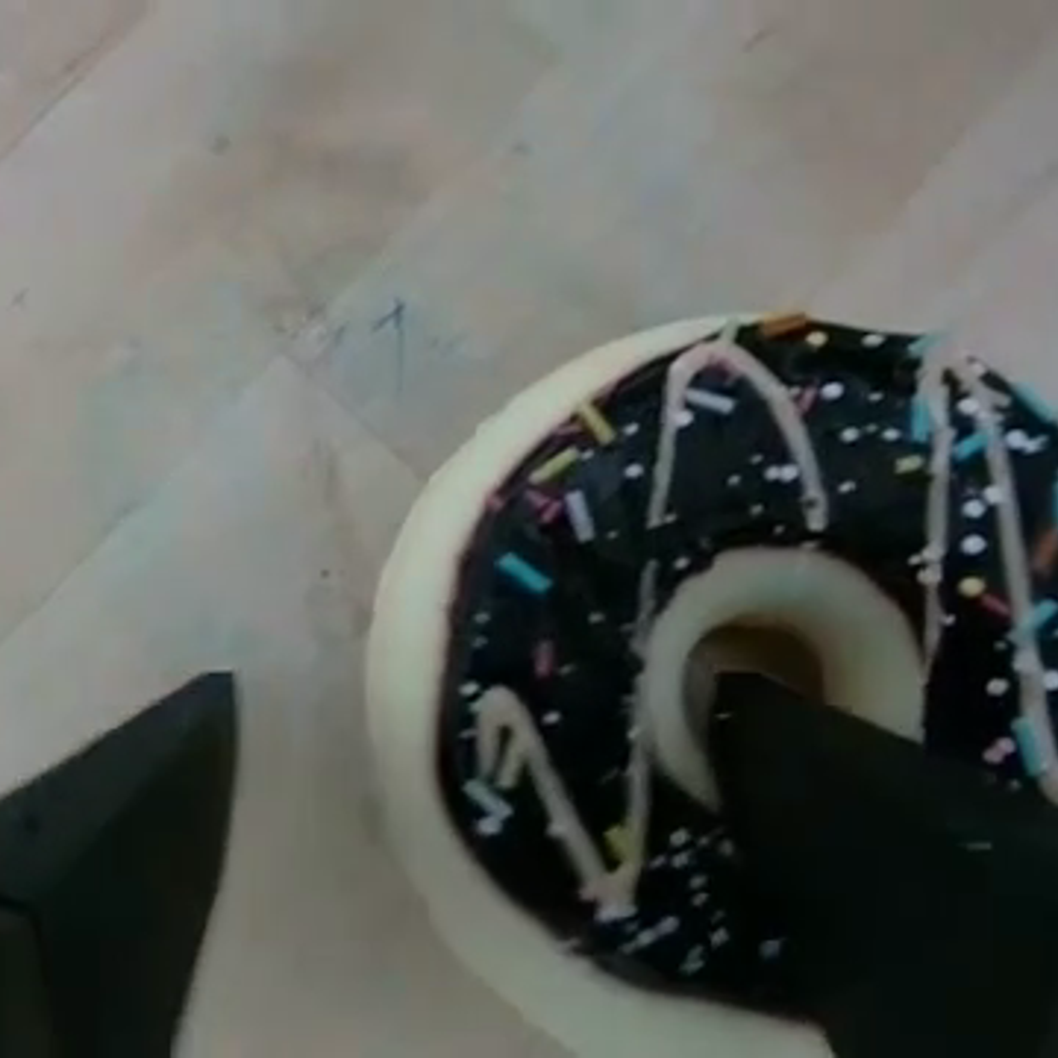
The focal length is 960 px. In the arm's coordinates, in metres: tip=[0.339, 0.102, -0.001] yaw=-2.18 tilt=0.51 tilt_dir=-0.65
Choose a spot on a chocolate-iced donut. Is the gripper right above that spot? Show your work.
Chocolate-iced donut: at (912, 559)
Going straight down, the gripper lands at: (477, 704)
Error right in the picture ≈ 0.038 m
Error up in the picture ≈ 0.013 m
Picture right, in the arm's axes = (cos(yaw), sin(yaw)) = (cos(-2.18), sin(-2.18)) = (-0.572, -0.820)
Picture up, in the arm's axes = (-sin(yaw), cos(yaw)) = (0.820, -0.572)
Move = error right * picture right + error up * picture up = 0.038 * (-0.572, -0.820) + 0.013 * (0.820, -0.572) = (-0.011, -0.039) m
New position = tip + move = (0.339, 0.102) + (-0.011, -0.039) = (0.328, 0.063) m
Distance to move = sqrt((-0.011)^2 + (-0.039)^2) = 0.041 m
Lined up (within 0.02 m)? 0.041 >= 0.02, so no
